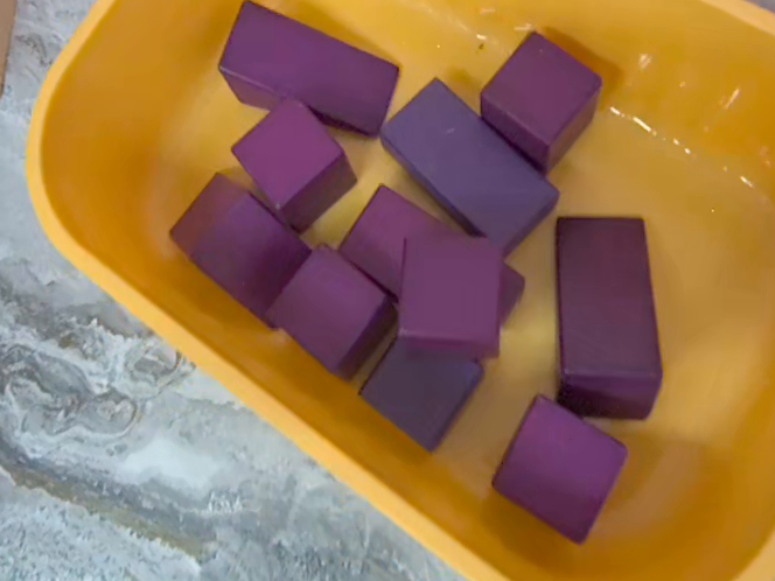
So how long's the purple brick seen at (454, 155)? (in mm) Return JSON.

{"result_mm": 61}

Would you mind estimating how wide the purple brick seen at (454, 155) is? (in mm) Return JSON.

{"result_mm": 31}

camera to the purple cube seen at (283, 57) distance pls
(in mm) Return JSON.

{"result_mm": 294}

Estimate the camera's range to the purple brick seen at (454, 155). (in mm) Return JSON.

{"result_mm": 275}

